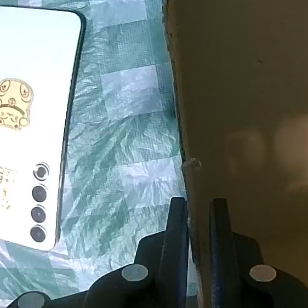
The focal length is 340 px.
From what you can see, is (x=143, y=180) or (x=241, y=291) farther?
(x=143, y=180)

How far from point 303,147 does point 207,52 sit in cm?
8.9

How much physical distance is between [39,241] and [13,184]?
0.04 meters

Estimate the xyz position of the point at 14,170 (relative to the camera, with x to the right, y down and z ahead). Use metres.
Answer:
(-0.094, 0.013, 0.214)

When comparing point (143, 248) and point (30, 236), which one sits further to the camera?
point (30, 236)

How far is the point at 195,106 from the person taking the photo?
205mm

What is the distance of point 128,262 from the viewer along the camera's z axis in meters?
0.22

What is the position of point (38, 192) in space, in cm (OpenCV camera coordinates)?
(-7.8, 2.6, 21.5)

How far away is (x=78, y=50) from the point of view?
7.98 inches

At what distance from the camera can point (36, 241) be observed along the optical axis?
22.1 cm

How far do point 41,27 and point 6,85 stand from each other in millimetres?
44

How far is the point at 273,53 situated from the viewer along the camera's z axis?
19.8cm

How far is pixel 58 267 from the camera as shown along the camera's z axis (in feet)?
0.74

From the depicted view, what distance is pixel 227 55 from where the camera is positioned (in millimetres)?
200

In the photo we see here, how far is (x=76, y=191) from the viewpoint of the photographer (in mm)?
218

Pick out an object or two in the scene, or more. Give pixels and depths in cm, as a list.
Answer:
- white phone [24, 123]: 20.9 cm

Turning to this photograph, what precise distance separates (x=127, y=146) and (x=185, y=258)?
0.414 ft

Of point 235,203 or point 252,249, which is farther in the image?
point 235,203
